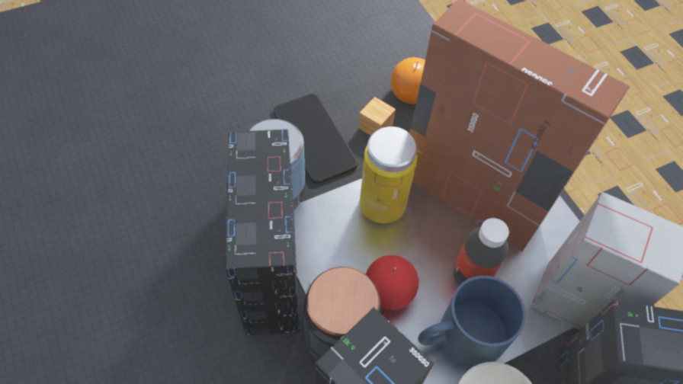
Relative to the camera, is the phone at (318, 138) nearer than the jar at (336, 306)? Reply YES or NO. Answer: NO.
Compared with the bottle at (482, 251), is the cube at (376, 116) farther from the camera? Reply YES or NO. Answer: YES.
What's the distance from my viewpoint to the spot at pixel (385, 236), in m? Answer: 0.793 m.
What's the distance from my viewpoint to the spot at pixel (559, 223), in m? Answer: 0.812 m.
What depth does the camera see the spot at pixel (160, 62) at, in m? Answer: 0.944 m.
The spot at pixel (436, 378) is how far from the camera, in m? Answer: 0.698 m.
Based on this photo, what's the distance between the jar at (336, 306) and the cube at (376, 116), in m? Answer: 0.330 m.
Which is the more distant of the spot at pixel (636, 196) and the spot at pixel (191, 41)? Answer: The spot at pixel (636, 196).
